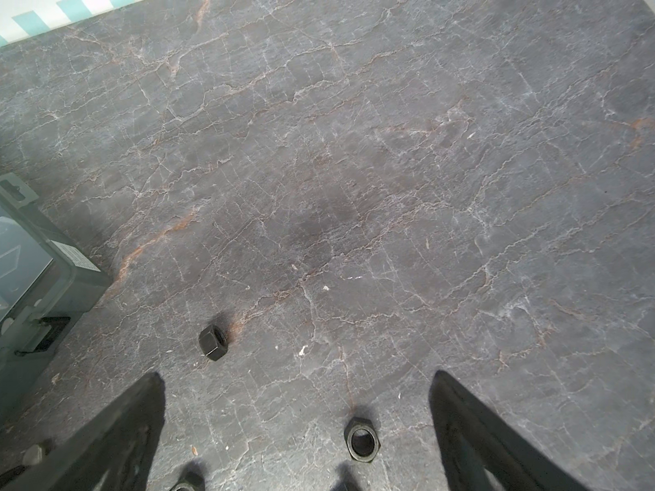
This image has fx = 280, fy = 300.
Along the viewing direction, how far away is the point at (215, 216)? 23.2 centimetres
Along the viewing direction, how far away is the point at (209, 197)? 23.7 centimetres
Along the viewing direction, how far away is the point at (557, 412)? 20.2 centimetres
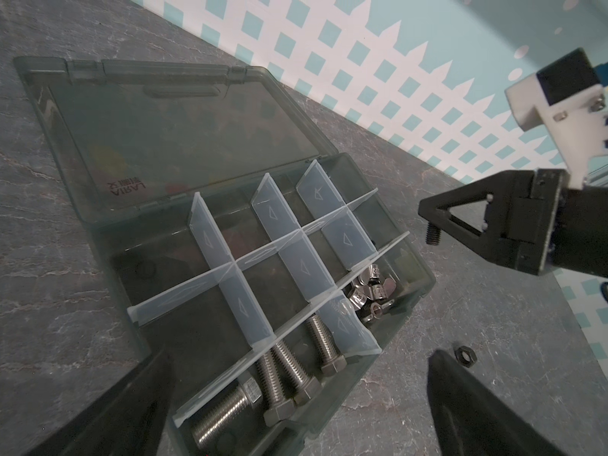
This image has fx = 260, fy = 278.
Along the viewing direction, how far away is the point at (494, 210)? 19.8 centimetres
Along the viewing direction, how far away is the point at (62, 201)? 20.9 centimetres
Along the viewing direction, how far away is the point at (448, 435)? 8.5 centimetres
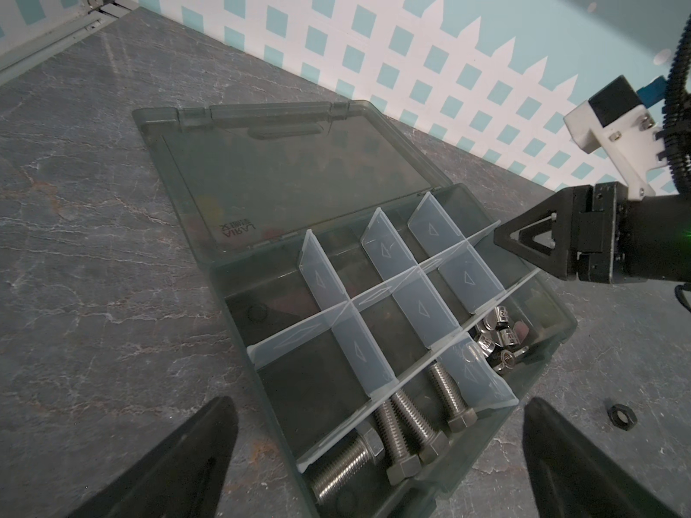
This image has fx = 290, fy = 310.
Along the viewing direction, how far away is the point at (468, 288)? 29.7 centimetres
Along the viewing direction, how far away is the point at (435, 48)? 42.1 centimetres
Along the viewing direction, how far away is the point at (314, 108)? 40.3 centimetres
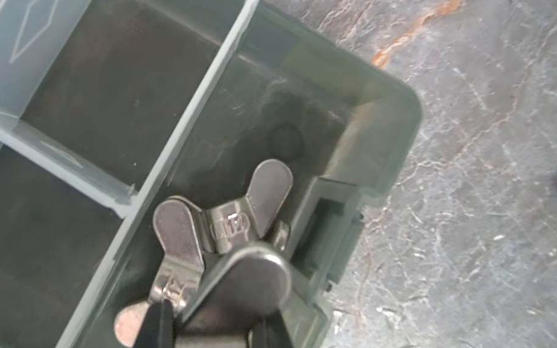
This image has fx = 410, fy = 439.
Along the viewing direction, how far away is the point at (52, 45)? 14.4 centimetres
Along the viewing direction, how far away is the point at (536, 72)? 20.4 centimetres
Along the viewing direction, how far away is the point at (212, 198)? 17.2 centimetres
